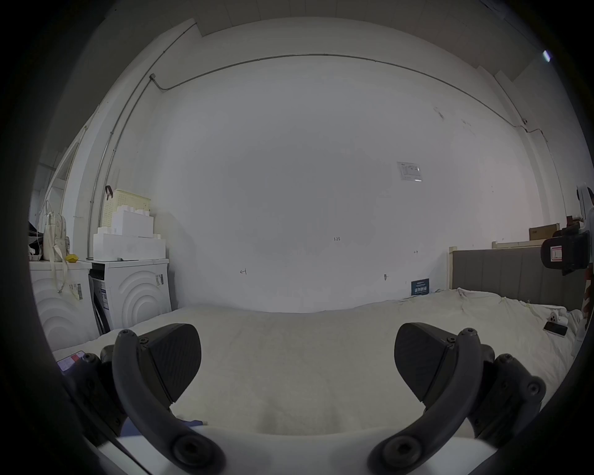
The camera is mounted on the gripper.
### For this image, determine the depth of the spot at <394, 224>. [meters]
about 1.138 meters

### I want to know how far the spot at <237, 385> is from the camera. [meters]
about 0.358 meters

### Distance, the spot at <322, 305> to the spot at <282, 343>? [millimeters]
about 522 millimeters

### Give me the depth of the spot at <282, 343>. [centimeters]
about 64.3 centimeters

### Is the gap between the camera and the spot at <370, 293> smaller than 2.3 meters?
yes

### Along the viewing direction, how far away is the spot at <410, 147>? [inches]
about 46.2 inches

